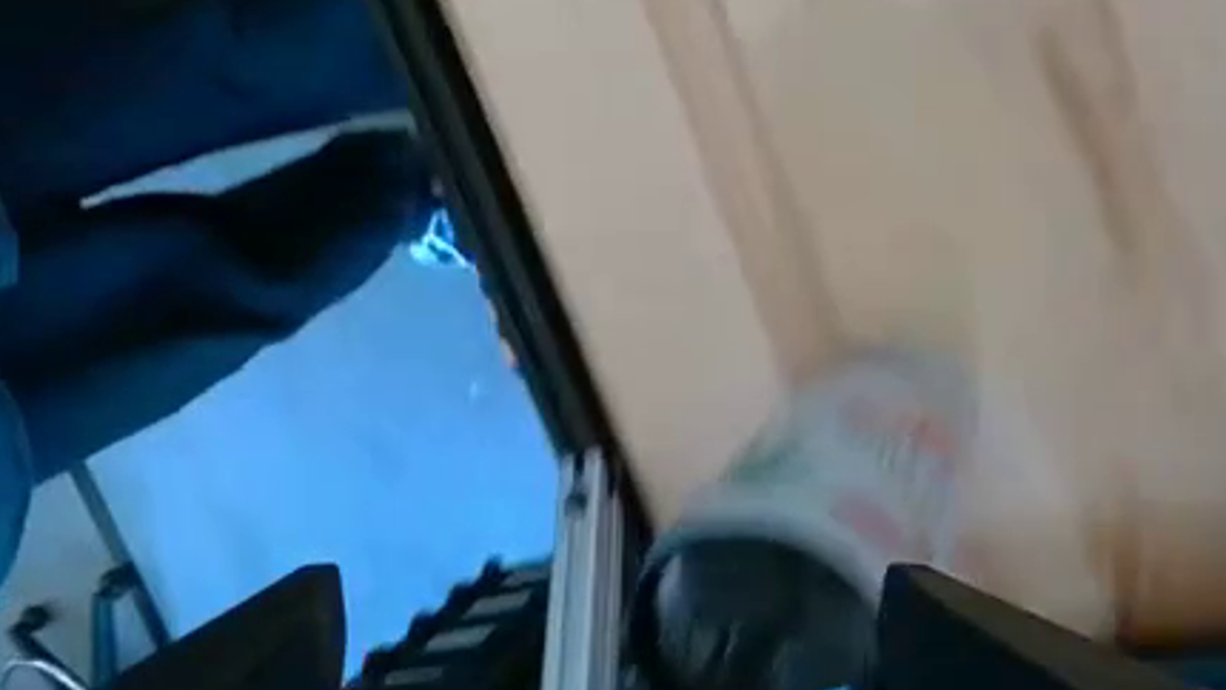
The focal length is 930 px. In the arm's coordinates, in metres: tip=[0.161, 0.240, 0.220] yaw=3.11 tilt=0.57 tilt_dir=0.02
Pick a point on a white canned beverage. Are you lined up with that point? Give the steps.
White canned beverage: at (816, 548)
Going straight down, the gripper lands at: (969, 280)
Offset right in the image: about 0.003 m
Offset up in the image: about -0.022 m
Image right, in the arm's axes = (cos(yaw), sin(yaw)) = (cos(3.11), sin(3.11)) = (-1.000, 0.032)
Image up, in the arm's axes = (-sin(yaw), cos(yaw)) = (-0.032, -1.000)
Move = offset right * image right + offset up * image up = 0.003 * (-1.000, 0.032) + (-0.022) * (-0.032, -1.000) = (-0.002, 0.022) m
Goal = tip + move = (0.161, 0.240) + (-0.002, 0.022) = (0.159, 0.262) m
Distance to move = sqrt((-0.002)^2 + 0.022^2) = 0.022 m
Lined up (within 0.02 m)? 0.022 >= 0.02, so no
